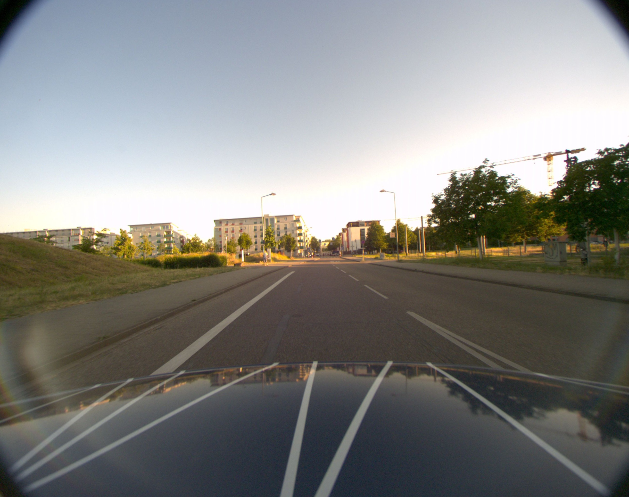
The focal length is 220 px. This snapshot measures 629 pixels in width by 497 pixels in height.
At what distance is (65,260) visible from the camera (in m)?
15.4

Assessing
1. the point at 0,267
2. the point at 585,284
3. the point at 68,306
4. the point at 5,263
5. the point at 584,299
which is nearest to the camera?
the point at 584,299

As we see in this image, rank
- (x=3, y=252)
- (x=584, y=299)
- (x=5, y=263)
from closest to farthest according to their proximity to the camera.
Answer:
(x=584, y=299) < (x=5, y=263) < (x=3, y=252)

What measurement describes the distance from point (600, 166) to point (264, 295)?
14.8m

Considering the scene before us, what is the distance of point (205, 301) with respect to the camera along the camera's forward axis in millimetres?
7445

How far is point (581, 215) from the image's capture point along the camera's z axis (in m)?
10.1

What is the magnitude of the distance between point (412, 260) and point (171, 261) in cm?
2891

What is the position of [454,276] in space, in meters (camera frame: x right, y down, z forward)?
(7.85, 1.44, 12.51)

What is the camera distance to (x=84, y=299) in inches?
317

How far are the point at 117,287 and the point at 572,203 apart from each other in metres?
22.0

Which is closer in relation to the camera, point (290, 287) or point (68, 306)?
point (68, 306)

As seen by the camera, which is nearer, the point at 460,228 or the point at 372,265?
the point at 460,228

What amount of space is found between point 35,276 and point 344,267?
2079 cm

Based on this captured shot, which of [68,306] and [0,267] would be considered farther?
[0,267]

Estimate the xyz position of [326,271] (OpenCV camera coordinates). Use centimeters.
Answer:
(86, 172, 1815)

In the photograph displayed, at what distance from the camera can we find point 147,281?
41.1 feet

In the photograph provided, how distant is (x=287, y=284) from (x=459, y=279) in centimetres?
892

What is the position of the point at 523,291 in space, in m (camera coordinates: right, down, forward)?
(7.76, 1.50, 8.24)

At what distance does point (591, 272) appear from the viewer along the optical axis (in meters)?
10.6

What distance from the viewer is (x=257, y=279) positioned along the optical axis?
44.1ft

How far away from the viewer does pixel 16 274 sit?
11.4m

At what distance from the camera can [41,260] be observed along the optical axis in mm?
13823

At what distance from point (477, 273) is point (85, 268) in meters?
25.7
